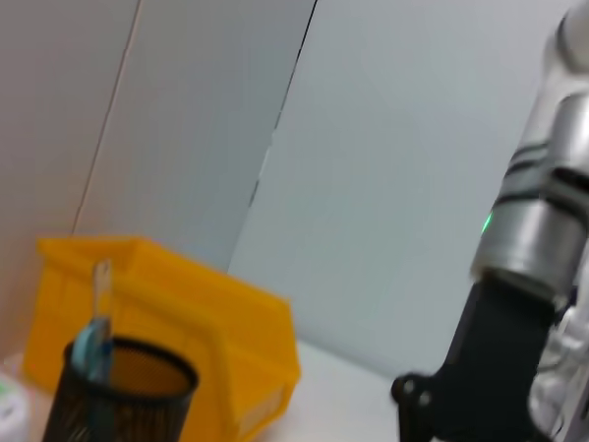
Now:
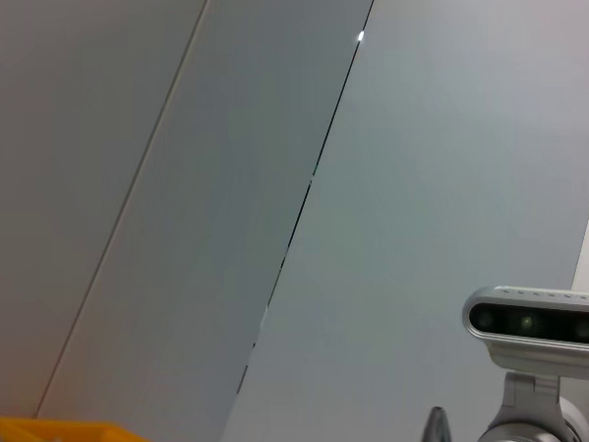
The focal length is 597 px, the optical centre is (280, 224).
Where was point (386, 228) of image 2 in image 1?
[400, 37]
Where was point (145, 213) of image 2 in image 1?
[153, 32]
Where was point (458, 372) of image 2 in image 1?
[463, 181]
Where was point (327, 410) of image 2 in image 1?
[336, 218]
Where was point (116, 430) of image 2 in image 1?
[147, 244]
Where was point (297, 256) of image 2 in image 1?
[306, 69]
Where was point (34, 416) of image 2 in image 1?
[72, 235]
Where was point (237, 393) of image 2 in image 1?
[251, 205]
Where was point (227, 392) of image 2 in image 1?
[242, 204]
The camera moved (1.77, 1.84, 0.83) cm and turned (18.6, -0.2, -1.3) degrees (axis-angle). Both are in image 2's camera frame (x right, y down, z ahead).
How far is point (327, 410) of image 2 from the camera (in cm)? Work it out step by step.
In image 1: (336, 218)
Lens distortion: small
Corrected for the turn = (336, 218) rotated by (-18.6, 0.2, 1.3) degrees = (339, 420)
Shift in x = 339 - 327 = 12 px
Pixels from centre = 339 - 280 = 59 px
Depth = (focal length · move right - pixels from centre · move ahead) / shift = (597 · 1.77 - 59 · 0.83) / 12 = (1056.69 - 48.97) / 12 = 1007.72 / 12 = 84.0 cm
